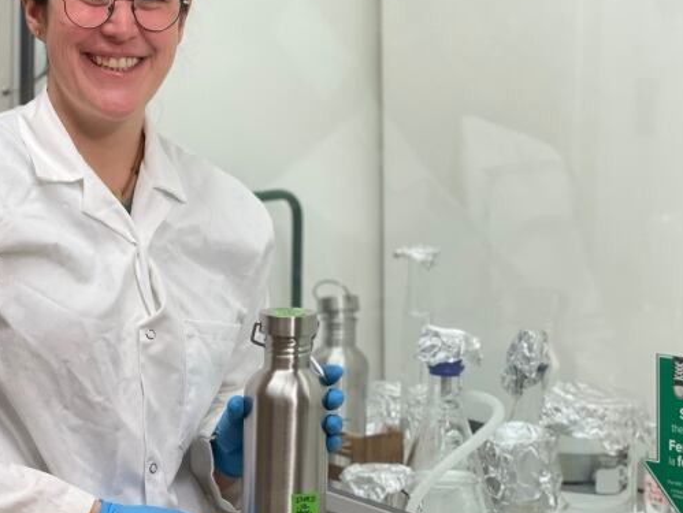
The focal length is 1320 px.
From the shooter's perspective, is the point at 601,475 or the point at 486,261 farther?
the point at 486,261

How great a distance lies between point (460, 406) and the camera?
184cm

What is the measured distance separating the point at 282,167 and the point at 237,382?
2.49 feet

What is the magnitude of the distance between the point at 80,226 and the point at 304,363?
28cm

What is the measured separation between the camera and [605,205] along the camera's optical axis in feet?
6.27

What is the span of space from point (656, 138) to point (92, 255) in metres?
0.86

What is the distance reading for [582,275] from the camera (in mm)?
1935

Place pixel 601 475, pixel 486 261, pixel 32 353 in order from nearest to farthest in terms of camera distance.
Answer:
pixel 32 353 < pixel 601 475 < pixel 486 261

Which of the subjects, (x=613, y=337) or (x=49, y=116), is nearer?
(x=49, y=116)

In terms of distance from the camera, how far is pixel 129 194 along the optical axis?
1.45 meters

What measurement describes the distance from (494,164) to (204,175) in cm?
69

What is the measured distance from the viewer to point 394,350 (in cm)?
215

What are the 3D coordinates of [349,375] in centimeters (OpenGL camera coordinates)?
(1, -18, -203)

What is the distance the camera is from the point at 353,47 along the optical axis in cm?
220

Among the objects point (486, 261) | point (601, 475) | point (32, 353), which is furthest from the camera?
point (486, 261)

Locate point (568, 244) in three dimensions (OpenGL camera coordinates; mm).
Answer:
(334, 18, -1959)

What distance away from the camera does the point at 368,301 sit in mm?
2204

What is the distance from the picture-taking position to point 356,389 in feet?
6.67

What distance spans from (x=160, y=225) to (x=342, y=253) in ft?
2.76

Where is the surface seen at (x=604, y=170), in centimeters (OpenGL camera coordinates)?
(38, 12, -191)

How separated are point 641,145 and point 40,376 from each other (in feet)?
3.12

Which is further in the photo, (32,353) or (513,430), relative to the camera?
(513,430)

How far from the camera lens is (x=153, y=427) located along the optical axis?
136cm
